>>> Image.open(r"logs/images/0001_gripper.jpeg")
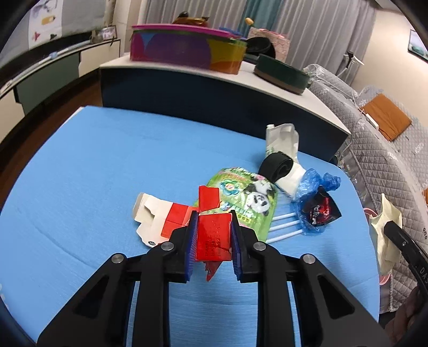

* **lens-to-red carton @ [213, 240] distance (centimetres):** 10.7
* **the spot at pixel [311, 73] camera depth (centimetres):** 121.3
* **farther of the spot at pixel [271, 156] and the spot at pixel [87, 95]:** spot at pixel [87, 95]
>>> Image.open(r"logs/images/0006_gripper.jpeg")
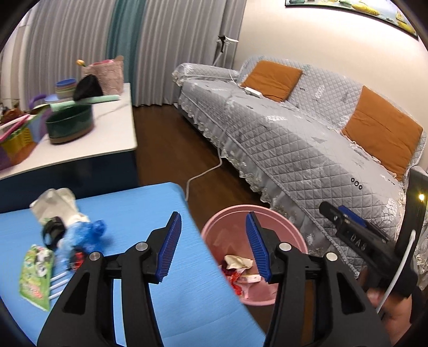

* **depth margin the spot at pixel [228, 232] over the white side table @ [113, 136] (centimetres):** 11.4
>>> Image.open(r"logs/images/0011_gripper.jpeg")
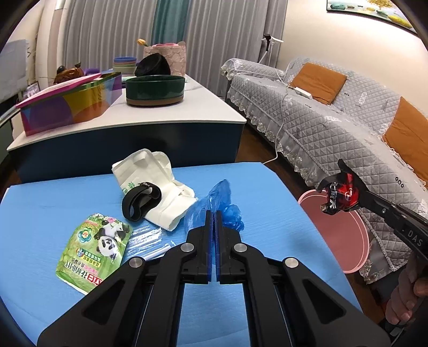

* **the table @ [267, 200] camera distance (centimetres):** 28.9
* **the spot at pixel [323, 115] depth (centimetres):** 61.6
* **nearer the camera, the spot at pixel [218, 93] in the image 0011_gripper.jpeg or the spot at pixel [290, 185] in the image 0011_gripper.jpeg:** spot at pixel [290, 185] in the image 0011_gripper.jpeg
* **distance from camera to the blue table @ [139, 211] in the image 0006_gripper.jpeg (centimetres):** 29.2
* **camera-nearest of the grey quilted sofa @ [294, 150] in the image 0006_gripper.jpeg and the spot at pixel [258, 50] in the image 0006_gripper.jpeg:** grey quilted sofa @ [294, 150] in the image 0006_gripper.jpeg
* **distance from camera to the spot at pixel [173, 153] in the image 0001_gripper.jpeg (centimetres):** 24.5
